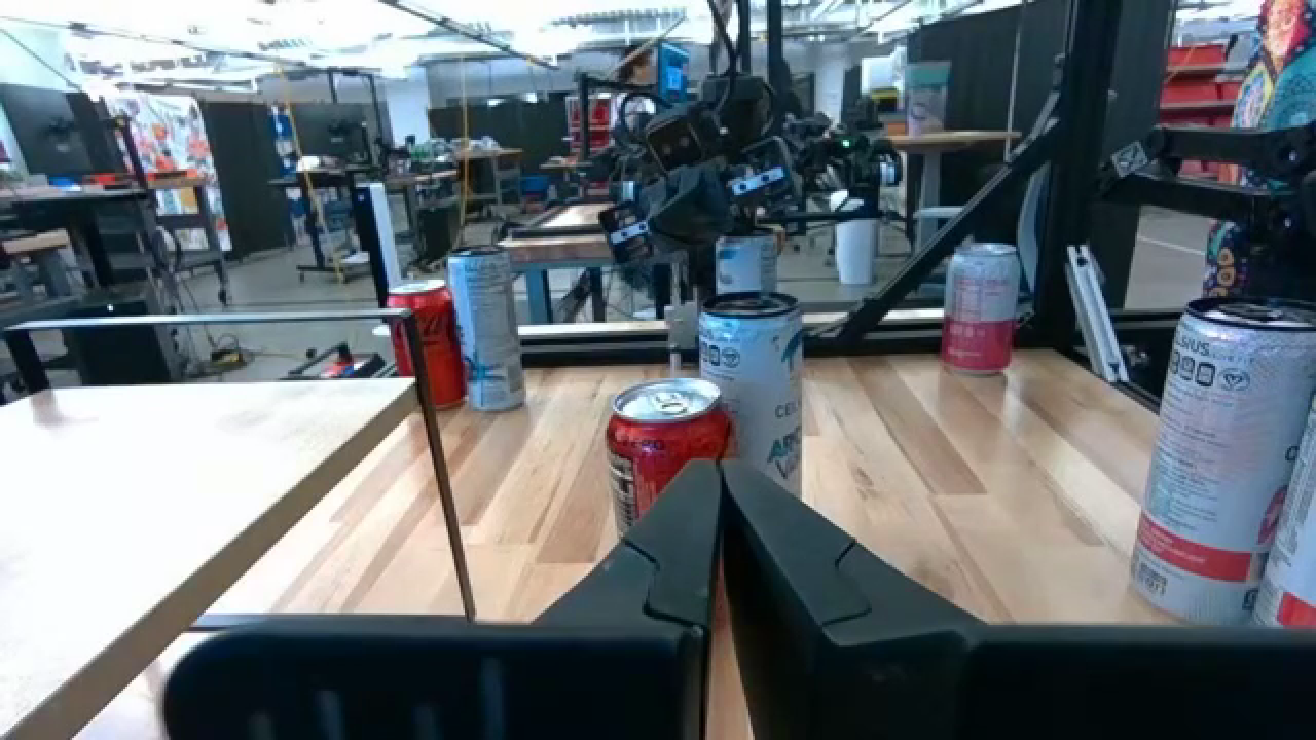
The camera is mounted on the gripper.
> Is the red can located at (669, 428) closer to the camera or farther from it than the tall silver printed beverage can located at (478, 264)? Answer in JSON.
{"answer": "closer"}
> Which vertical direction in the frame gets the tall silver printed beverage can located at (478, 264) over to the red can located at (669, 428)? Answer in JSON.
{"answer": "down"}
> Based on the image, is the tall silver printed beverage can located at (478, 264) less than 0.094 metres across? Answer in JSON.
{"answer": true}
